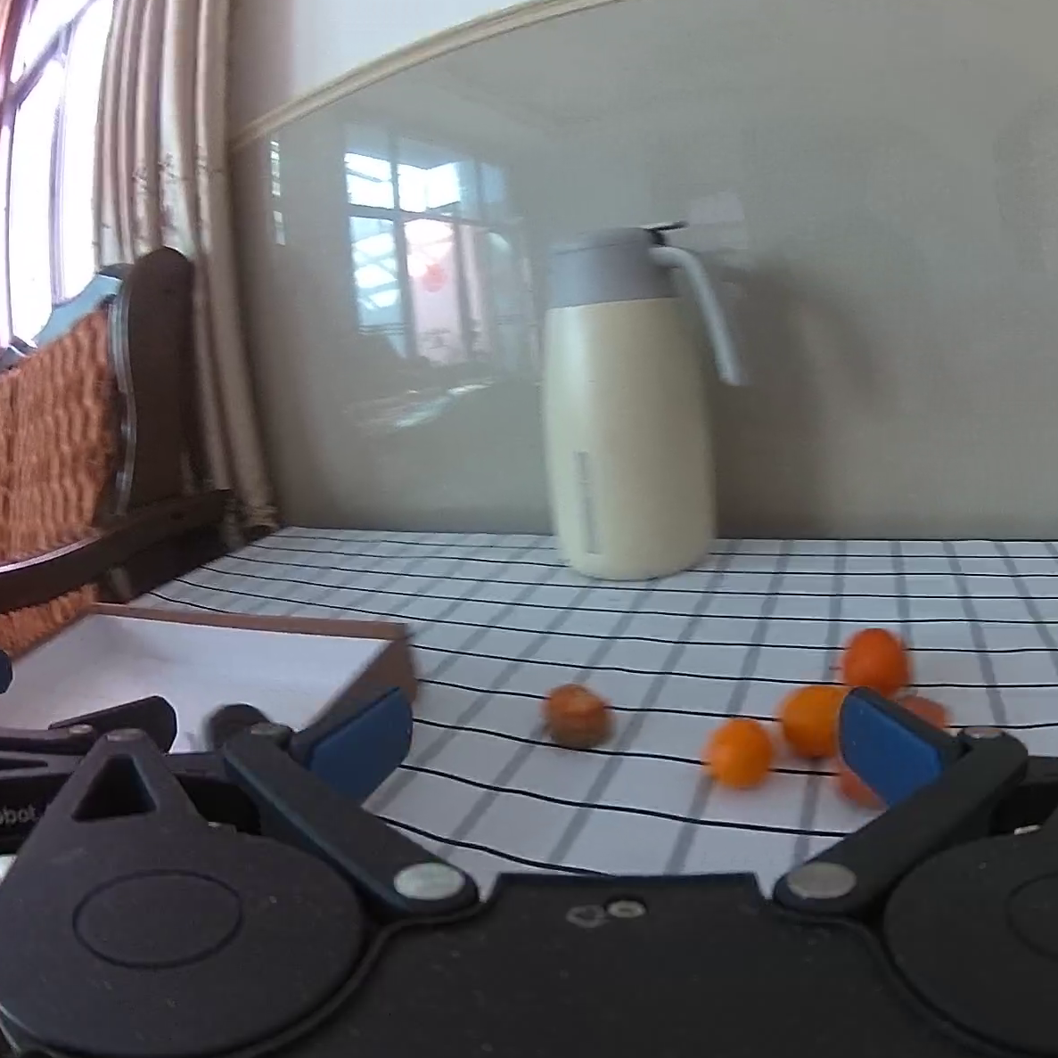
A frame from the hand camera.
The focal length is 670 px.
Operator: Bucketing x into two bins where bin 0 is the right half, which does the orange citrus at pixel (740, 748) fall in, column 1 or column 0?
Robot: column 0
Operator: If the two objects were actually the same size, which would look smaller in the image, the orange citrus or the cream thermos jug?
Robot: the cream thermos jug
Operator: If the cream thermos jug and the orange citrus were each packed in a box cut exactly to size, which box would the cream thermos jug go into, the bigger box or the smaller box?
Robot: the bigger box
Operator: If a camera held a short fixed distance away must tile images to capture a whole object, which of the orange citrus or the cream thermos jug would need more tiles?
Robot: the cream thermos jug
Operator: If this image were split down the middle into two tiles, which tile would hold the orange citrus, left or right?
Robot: right
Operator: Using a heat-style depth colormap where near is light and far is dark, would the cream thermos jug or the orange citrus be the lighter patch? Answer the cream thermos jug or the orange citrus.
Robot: the orange citrus
